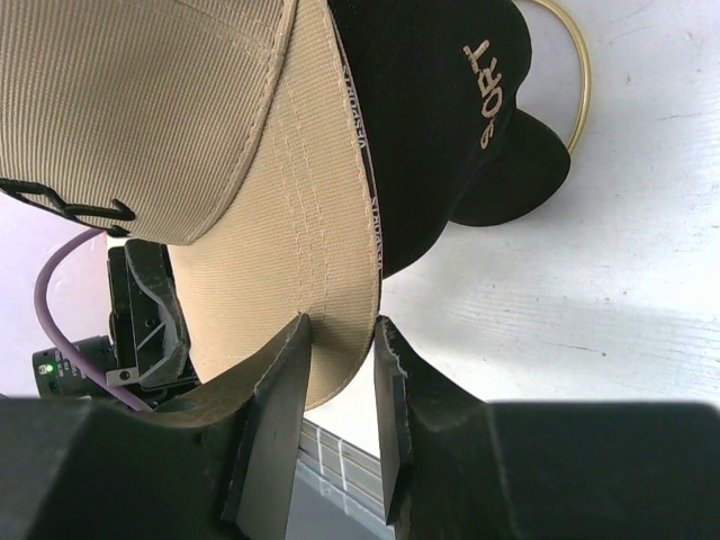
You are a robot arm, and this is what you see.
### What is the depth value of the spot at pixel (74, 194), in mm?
The depth is 138mm.

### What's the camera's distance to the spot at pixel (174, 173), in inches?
The camera is 6in from the spot at pixel (174, 173).

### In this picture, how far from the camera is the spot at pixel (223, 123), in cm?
Around 13cm.

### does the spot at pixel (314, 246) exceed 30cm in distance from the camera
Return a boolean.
False

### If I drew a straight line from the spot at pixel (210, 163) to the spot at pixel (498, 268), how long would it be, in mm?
Estimated: 234mm.

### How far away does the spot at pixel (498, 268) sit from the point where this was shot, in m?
The camera is 0.32m from the spot at pixel (498, 268).

